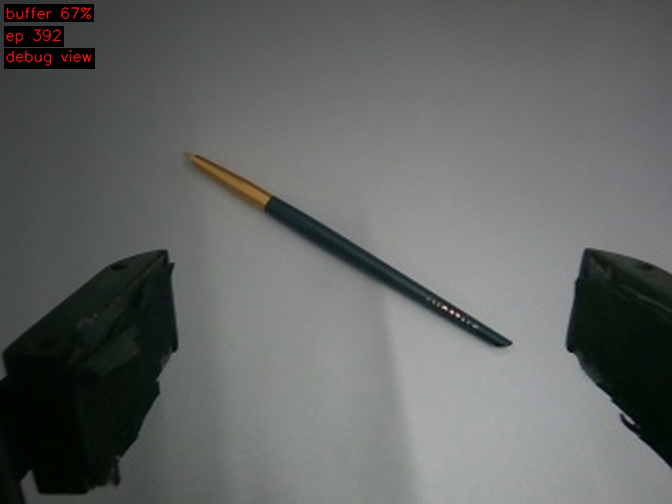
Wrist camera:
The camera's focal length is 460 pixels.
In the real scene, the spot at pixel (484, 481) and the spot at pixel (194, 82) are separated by 19.6 centimeters, point to point.
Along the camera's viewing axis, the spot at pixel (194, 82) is 19.5 centimeters out.
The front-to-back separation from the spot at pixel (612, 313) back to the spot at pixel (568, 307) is 10.6 centimeters.
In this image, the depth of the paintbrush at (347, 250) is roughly 17.8 centimeters.
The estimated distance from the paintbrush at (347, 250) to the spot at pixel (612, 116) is 14.7 centimeters.
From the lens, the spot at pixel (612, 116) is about 21.8 centimeters away.
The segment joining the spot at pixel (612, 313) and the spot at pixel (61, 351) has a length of 8.9 centimeters.
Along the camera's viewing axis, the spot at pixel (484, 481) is 16.5 centimeters out.
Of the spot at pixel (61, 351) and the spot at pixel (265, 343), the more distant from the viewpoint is the spot at pixel (265, 343).
